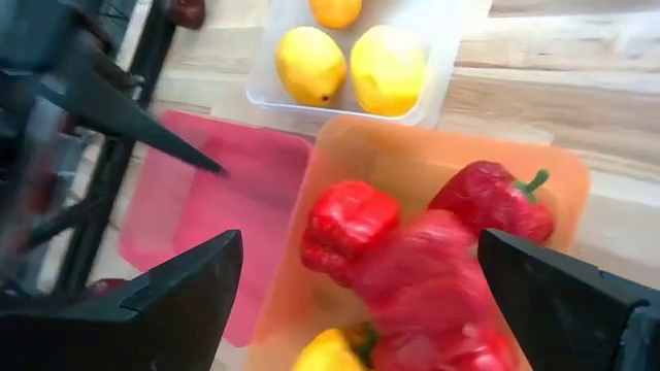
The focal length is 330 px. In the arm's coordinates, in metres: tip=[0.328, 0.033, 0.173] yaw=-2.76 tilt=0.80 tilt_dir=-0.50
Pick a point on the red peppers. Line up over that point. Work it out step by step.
Red peppers: pixel (428, 272)
Spot straight below the gripper: (447, 252)
Error right in the image ≈ -0.012 m
Error up in the image ≈ -0.010 m
Image right, in the arm's axes = (cos(yaw), sin(yaw)) = (cos(-2.76), sin(-2.76)) = (-0.928, -0.372)
Image up, in the arm's axes = (-sin(yaw), cos(yaw)) = (0.372, -0.928)
Move = error right · image right + error up · image up = -0.012 · (-0.928, -0.372) + (-0.010) · (0.372, -0.928) = (0.007, 0.014) m
Target = tip + move = (0.328, 0.033) + (0.007, 0.014) = (0.335, 0.047) m
Length of the move = √(0.007² + 0.014²) = 0.016 m
Already lined up (within 0.02 m)? 0.016 < 0.02, so yes
